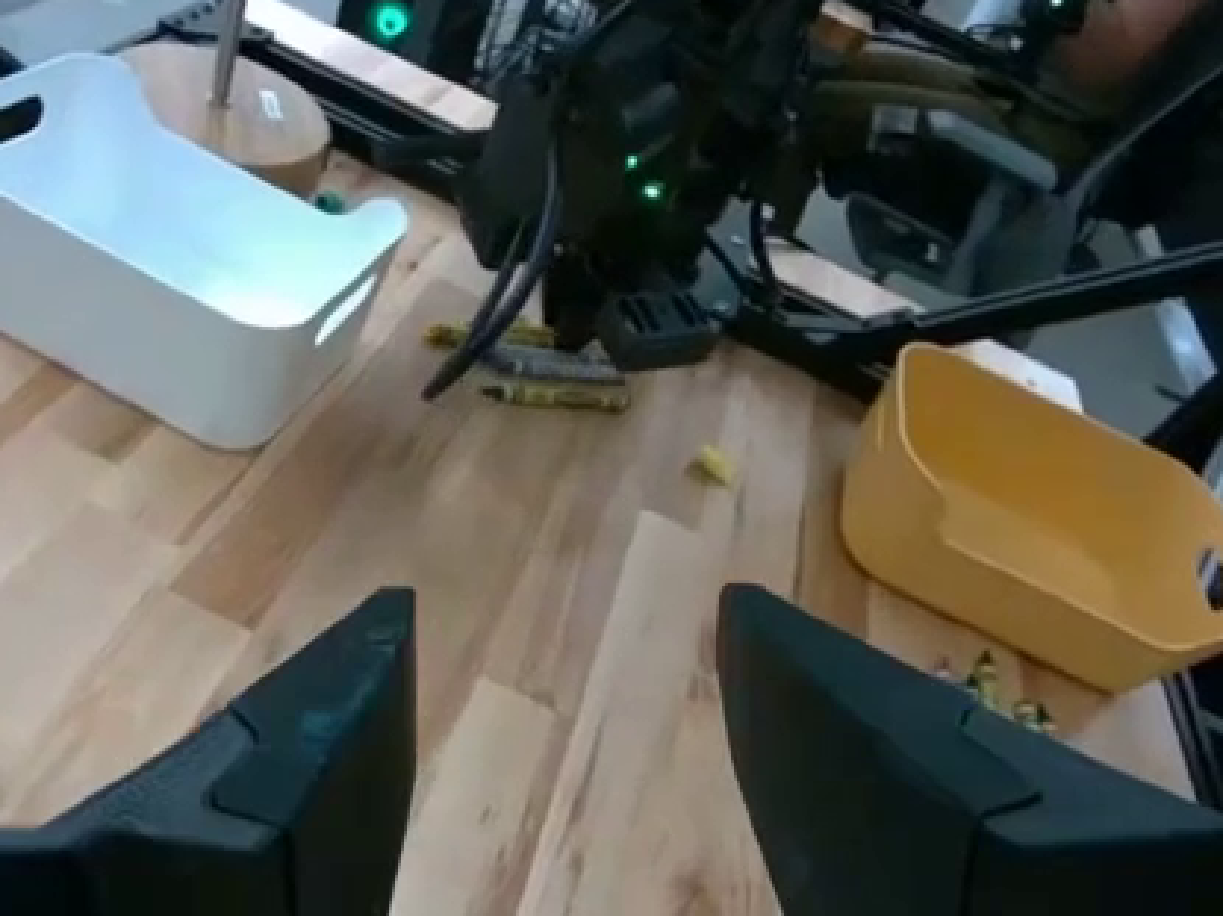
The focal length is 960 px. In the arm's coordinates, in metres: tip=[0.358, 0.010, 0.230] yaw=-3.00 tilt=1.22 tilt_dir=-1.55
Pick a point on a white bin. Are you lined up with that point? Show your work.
White bin: pixel (134, 266)
Spot straight below the gripper: below the picture
Offset right in the picture ≈ -0.114 m
Offset up in the picture ≈ 0.269 m
Picture right, in the arm's axes = (cos(yaw), sin(yaw)) = (cos(-3.00), sin(-3.00)) = (-0.990, -0.141)
Picture up, in the arm's axes = (-sin(yaw), cos(yaw)) = (0.141, -0.990)
Move = offset right · picture right + offset up · picture up = -0.114 · (-0.990, -0.141) + 0.269 · (0.141, -0.990) = (0.151, -0.250) m
Goal = tip + move = (0.358, 0.010) + (0.151, -0.250) = (0.509, -0.240) m
Distance to move = √(0.151² + (-0.250)²) = 0.292 m
Lined up (within 0.02 m)? 0.292 ≥ 0.02, so no
